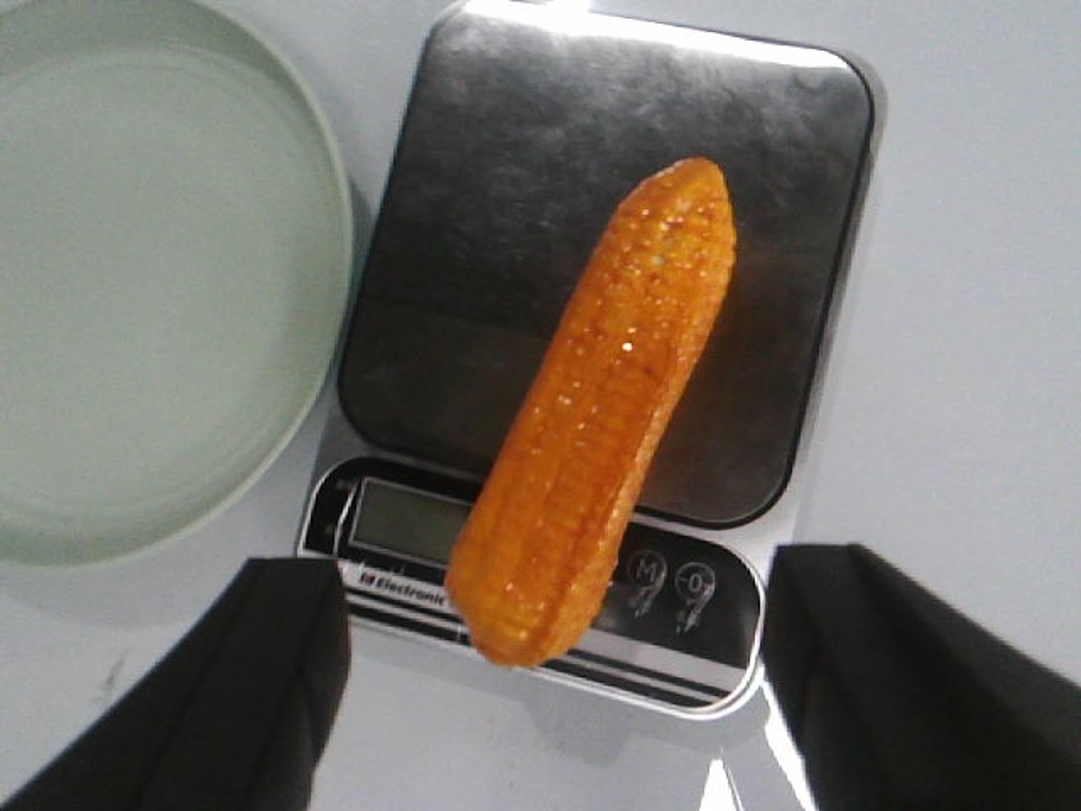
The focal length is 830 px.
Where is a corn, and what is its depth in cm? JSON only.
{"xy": [534, 556], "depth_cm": 20.2}
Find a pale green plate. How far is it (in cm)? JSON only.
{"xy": [178, 220], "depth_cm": 30.1}
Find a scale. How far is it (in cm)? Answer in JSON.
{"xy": [546, 108], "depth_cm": 25.3}
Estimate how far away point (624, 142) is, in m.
0.249
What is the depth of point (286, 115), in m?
0.291
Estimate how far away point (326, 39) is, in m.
0.306
